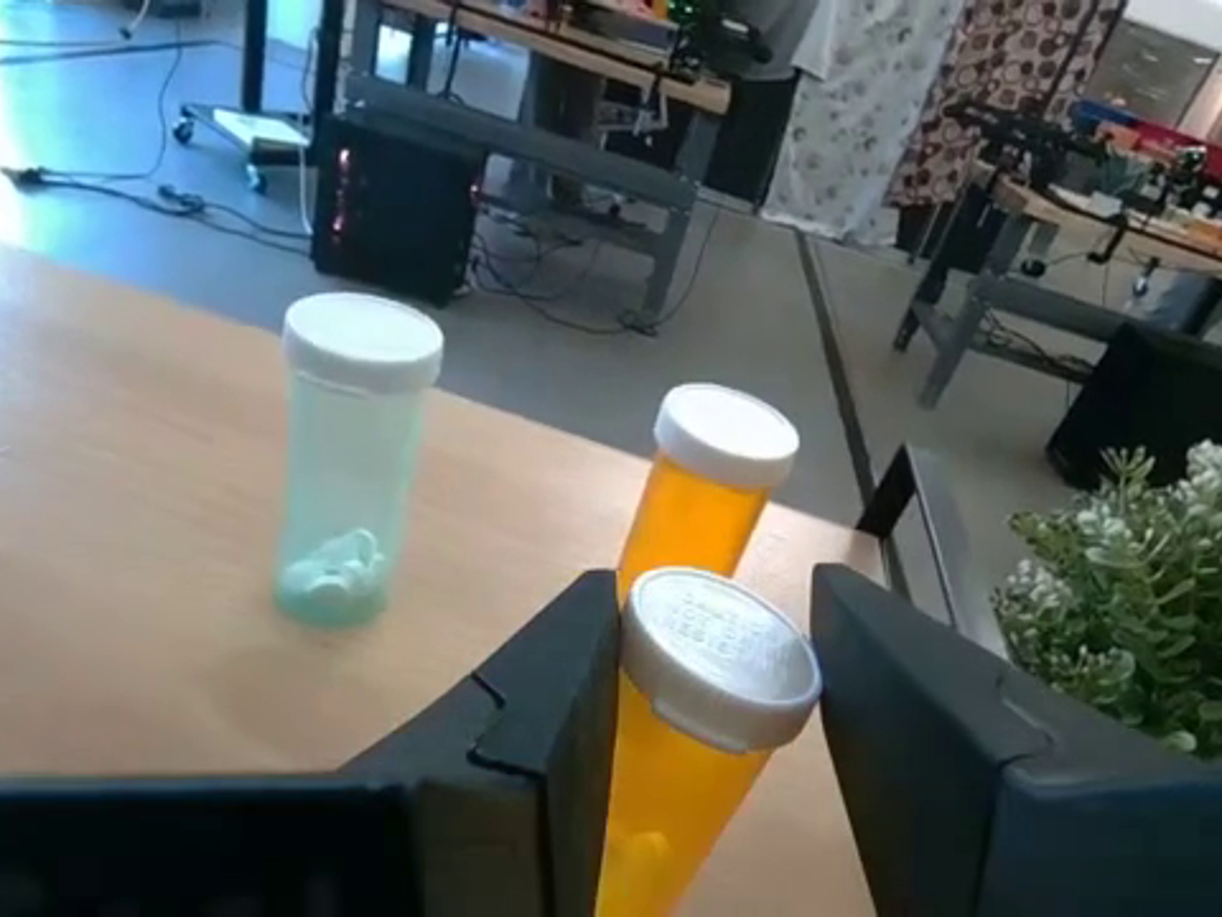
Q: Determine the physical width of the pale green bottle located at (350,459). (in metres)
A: About 0.022 meters.
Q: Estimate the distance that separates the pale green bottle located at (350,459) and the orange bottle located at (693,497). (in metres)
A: About 0.062 meters.
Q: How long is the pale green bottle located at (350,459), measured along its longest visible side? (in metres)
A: About 0.066 meters.
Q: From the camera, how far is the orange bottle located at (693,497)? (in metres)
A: About 0.152 meters.
